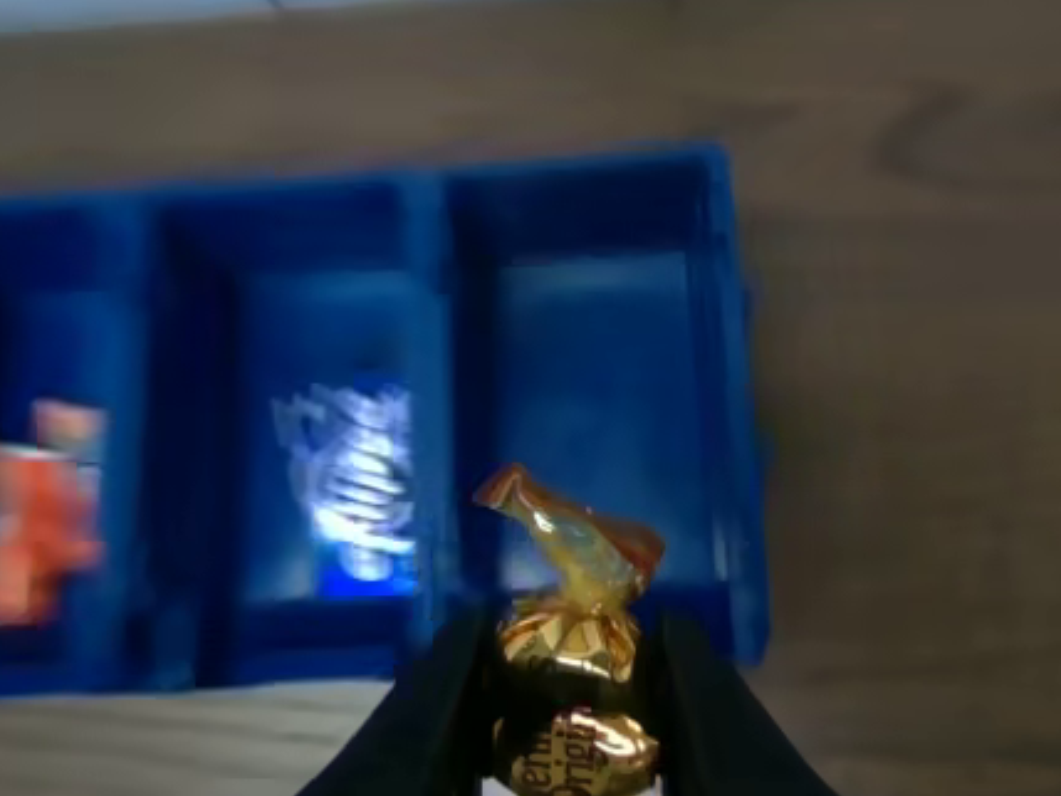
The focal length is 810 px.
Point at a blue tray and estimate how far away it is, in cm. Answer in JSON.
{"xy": [340, 339], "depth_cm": 33.5}
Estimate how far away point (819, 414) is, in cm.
32.8
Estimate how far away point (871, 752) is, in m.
0.30
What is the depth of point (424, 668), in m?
0.07
